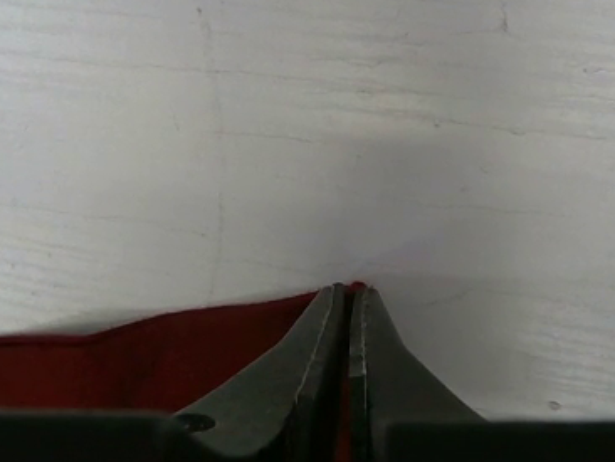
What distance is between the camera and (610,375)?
0.141 m

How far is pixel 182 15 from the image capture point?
0.474ft

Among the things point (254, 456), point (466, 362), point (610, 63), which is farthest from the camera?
point (466, 362)

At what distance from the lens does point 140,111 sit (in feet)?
0.497

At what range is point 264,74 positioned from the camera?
0.143 meters

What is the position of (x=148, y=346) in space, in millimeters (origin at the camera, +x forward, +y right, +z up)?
(164, -38, -28)

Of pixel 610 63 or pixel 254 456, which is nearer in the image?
pixel 254 456

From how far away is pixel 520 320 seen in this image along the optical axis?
14.3cm

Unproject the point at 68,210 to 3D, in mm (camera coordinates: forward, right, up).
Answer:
(161, -56, 5)

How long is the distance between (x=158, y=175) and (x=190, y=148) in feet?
0.033

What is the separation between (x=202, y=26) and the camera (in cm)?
14.4

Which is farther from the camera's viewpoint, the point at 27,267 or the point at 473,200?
the point at 27,267

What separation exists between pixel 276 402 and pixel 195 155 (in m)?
0.081

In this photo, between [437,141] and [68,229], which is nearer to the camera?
[437,141]

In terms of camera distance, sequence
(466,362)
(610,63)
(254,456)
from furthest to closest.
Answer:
(466,362) → (610,63) → (254,456)

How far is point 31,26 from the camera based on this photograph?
0.500 ft

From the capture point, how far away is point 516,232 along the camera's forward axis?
139 mm

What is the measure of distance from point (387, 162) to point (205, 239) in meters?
0.046

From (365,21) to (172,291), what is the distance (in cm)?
7.7

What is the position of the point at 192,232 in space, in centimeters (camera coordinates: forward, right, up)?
(15.5, -2.6, 0.0)

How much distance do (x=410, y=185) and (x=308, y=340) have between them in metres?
0.049

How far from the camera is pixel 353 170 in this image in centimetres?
14.4

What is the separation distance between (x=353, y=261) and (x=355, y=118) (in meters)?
0.032
